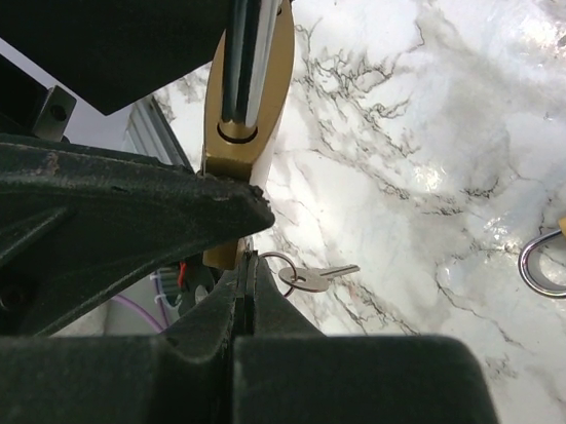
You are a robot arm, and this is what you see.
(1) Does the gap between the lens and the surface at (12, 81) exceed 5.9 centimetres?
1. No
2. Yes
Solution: 2
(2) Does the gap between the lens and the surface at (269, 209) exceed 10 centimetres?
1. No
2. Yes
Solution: 1
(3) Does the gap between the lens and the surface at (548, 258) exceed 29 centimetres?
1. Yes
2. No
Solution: 2
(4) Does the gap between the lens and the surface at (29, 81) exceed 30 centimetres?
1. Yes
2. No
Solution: 2
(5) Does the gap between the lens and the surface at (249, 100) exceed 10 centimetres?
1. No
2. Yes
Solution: 1
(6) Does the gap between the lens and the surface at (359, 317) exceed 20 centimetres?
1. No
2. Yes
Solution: 2
